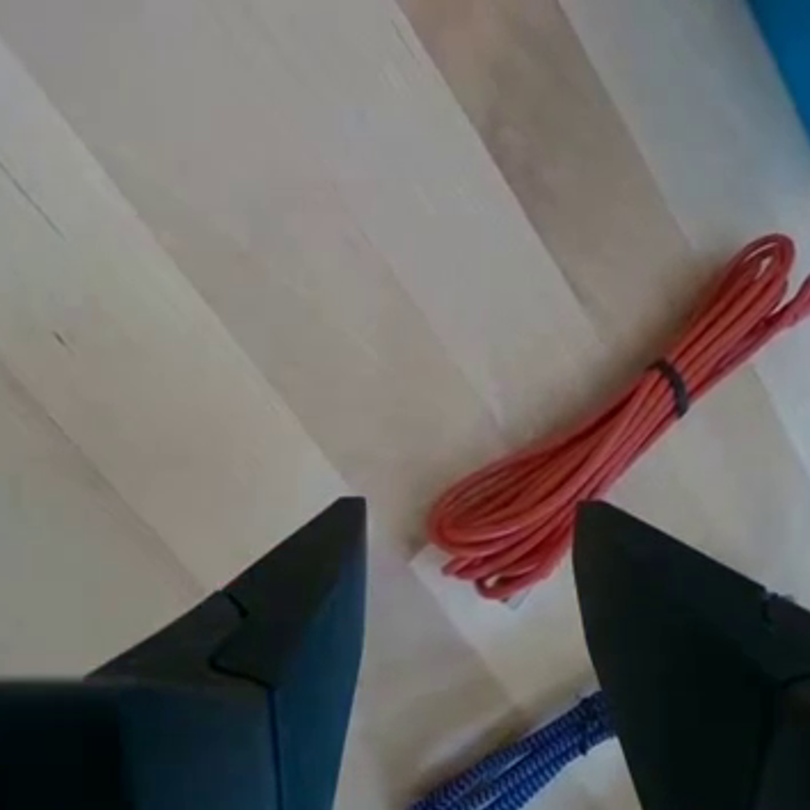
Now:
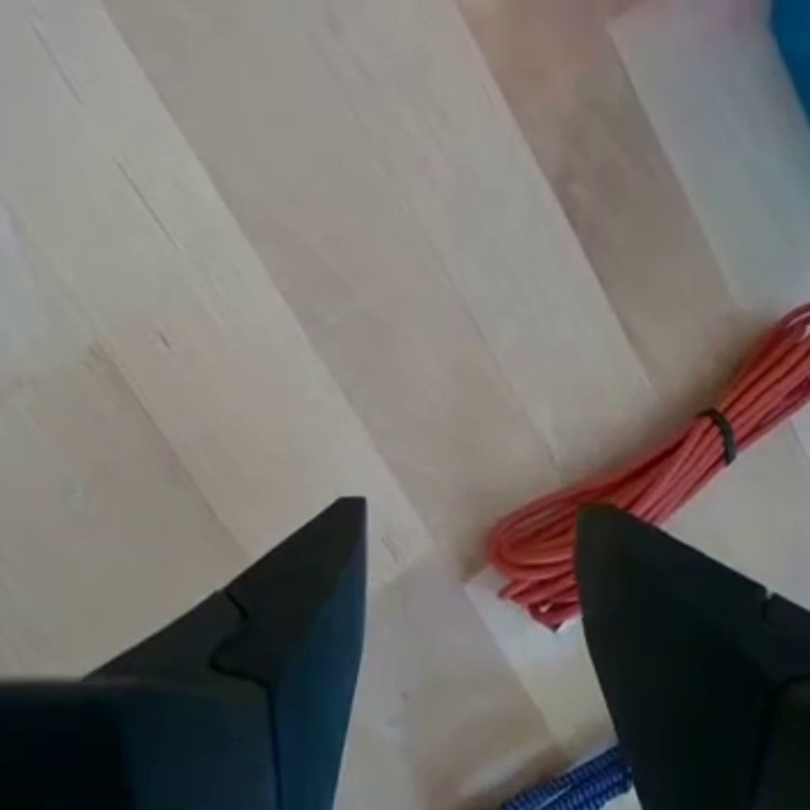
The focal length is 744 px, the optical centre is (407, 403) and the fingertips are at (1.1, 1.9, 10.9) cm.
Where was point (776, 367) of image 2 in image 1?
[731, 307]
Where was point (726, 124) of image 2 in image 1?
[670, 45]
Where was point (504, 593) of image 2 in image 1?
[448, 569]
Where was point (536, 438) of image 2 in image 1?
[477, 404]
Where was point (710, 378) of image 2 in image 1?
[661, 323]
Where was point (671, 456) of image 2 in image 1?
[619, 413]
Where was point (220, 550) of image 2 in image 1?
[150, 551]
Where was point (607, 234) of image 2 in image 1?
[543, 178]
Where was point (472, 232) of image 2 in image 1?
[393, 191]
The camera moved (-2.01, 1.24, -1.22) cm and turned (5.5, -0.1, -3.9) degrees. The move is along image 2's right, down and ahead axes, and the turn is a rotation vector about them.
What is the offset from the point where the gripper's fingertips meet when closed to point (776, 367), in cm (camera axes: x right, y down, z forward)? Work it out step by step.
Match in image 1: (731, 307)
Lens distortion: small
Without the rotation = (731, 307) rotated by (-5.5, 0.1, 3.9) degrees = (734, 401)
Parallax in x = 734 - 776 = -42 px
Pixels from centre = 734 - 407 = 327 px
Depth = (focal length × move right - pixels from centre × move ahead) / parallax = (744 × (-2.01) - 327 × (-1.22)) / (-42) = (-1495.44 - (-398.94)) / (-42) = -1096.5 / (-42) = 26.1 cm
Right of the camera = (x - centre x) × depth / focal length = (776 - 407) × 26.1 / 744 = 12.9 cm
Down from the camera = (y - centre y) × depth / focal length = (367 - 403) × 26.1 / 744 = -1.3 cm
Offset = (right, down, depth) - fingertips = (12.9, -1.3, 26.1) - (1.1, 1.9, 10.9) = (11.8, -3.2, 15.2) cm
Between the fingers? no
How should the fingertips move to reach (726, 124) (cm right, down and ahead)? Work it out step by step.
Match in image 1: (670, 45)
Lens distortion: small
Without the rotation = (670, 45) rotated by (-5.5, 0.1, 3.9) degrees = (682, 147)
Parallax in x = 682 - 726 = -44 px
Pixels from centre = 682 - 407 = 275 px
Depth = (focal length × move right - pixels from centre × move ahead) / parallax = (744 × (-2.01) - 275 × (-1.22)) / (-44) = (-1495.44 - (-335.5)) / (-44) = -1159.94 / (-44) = 26.4 cm
Right of the camera = (x - centre x) × depth / focal length = (726 - 407) × 26.4 / 744 = 11.3 cm
Down from the camera = (y - centre y) × depth / focal length = (124 - 403) × 26.4 / 744 = -9.9 cm
Offset = (right, down, depth) - fingertips = (11.3, -9.9, 26.4) - (1.1, 1.9, 10.9) = (10.2, -11.8, 15.5) cm
Between the fingers? no
